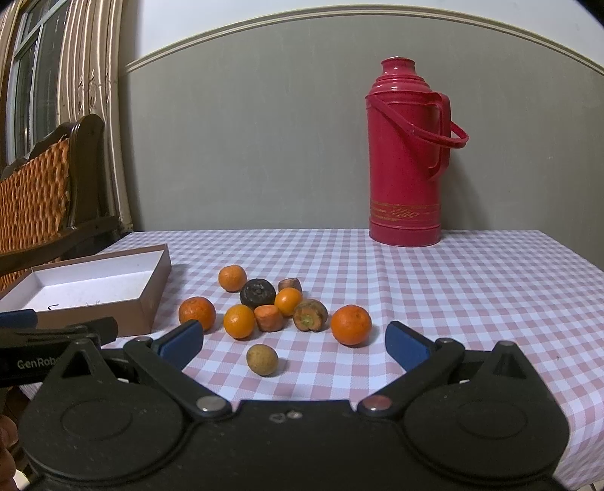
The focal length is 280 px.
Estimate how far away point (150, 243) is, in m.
0.633
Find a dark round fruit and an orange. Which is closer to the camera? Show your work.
Dark round fruit: at (256, 292), depth ≈ 32.4 cm
Orange: at (351, 321), depth ≈ 24.6 cm
Compare the depths: 24.6 < 32.4
Answer: orange
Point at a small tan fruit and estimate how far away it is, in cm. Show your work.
Pixel: (261, 357)
Edges: (250, 347), (274, 371)
Span in the image = √((274 − 250)² + (371 − 347)²) = 34 px
Physical span ≈ 2.8 cm
Depth = focal length × physical span ÷ span in the image = 280 × 2.8 ÷ 34 = 23.1 cm
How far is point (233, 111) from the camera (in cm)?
62.5
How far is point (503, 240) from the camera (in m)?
0.485
